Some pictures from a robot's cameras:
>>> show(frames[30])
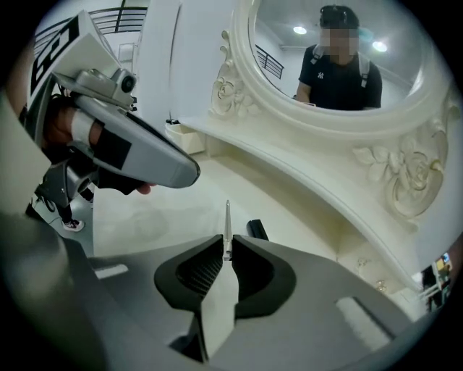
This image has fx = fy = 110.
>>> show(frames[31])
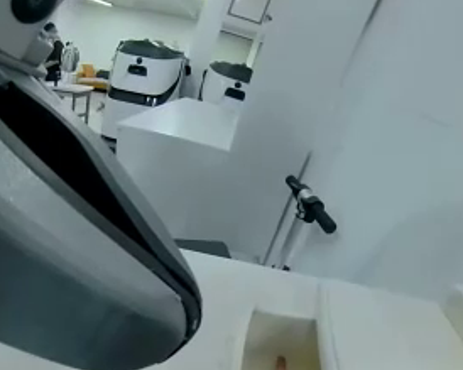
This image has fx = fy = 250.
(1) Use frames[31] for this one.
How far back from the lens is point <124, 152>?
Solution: Approximately 875 mm.
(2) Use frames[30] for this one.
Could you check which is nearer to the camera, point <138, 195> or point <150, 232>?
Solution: Point <150, 232>, I think.
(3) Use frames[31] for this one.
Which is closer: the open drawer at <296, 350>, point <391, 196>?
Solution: The open drawer at <296, 350> is closest.
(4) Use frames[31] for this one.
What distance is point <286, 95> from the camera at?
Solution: Somewhere near 779 mm.
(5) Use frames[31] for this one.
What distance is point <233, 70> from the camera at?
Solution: Somewhere near 2184 mm.
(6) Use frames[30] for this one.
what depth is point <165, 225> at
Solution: About 146 mm.
